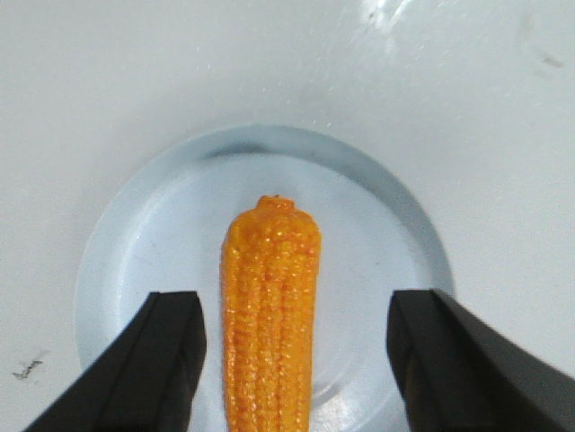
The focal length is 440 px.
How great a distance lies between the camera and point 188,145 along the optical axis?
20.9 centimetres

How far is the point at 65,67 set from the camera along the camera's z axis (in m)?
0.228

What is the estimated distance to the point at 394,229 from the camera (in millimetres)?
220

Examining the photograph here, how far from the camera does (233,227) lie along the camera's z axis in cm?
18.8

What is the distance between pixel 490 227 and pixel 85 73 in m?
0.219

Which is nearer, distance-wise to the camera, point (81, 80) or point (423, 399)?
point (423, 399)

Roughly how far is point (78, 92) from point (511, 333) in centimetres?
25.0

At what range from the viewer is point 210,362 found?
225 millimetres

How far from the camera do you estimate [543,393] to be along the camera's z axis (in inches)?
2.80

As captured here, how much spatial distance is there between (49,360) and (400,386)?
199 millimetres

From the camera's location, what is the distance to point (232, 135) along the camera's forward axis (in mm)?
210

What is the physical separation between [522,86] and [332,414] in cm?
18.8

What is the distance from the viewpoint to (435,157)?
222 millimetres

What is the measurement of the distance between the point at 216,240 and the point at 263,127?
6.2 centimetres

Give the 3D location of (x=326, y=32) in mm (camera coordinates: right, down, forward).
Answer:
(21, -86, 222)

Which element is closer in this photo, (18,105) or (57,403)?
(57,403)

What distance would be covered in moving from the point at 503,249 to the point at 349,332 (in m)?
0.087

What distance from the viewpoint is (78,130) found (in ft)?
0.751

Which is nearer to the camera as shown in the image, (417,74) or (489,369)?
(489,369)

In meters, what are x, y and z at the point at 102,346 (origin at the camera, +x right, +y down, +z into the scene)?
(-0.091, 0.070, 0.223)

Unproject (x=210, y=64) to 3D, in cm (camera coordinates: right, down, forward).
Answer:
(-3.7, -7.1, 22.5)
